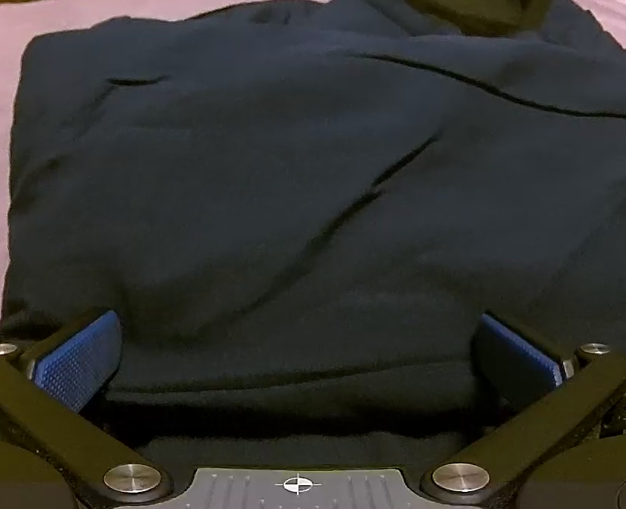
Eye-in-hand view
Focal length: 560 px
The depth of the navy garment seen at (369, 167) is 0.177 metres.
The depth of the spot at pixel (349, 60) minus the depth of the spot at pixel (592, 226) comes out to 0.027 metres.
Between the spot at pixel (272, 397) and the spot at pixel (39, 186), the one more in the foreground is the spot at pixel (272, 397).
Of the spot at pixel (552, 257) and the spot at pixel (144, 59), the one sitting further away is the spot at pixel (144, 59).
The camera's distance to the spot at pixel (554, 312) comes out to 0.159 metres.
